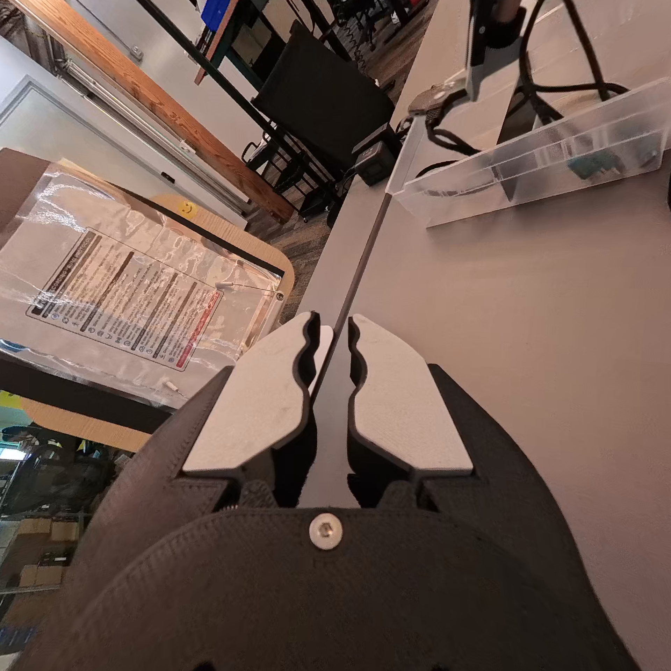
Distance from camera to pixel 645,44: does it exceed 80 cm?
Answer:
no
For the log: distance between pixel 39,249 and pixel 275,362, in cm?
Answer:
Somewhere around 42.4 cm.
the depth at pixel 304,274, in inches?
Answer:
It's roughly 90.8 in from the lens.
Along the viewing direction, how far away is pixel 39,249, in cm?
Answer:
I'd say 33.5 cm.
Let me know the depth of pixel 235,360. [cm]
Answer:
I'd say 41.0 cm.
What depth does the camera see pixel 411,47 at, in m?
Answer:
That's 2.817 m.
